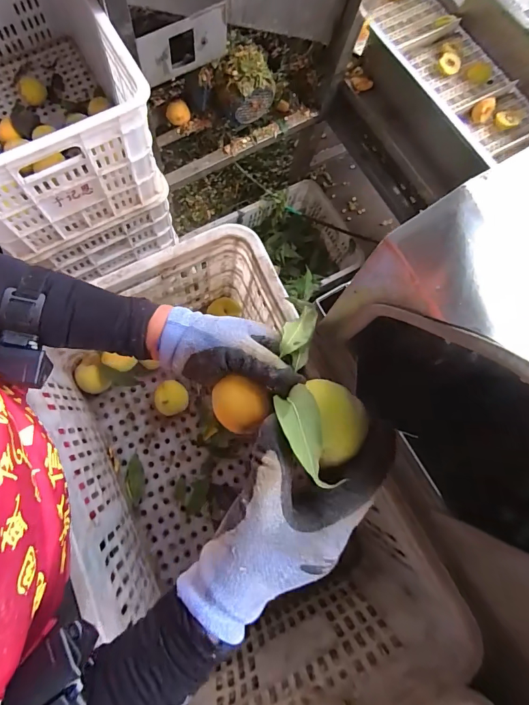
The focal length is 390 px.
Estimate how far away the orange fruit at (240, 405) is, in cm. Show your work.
Edge pixels: (239, 376), (239, 435)
Physical size: about 5.2 cm
Size in the image = 435 - 376 = 59 px
Depth = focal length * physical size / size in the image = 390 * 5.2 / 59 = 34.4 cm
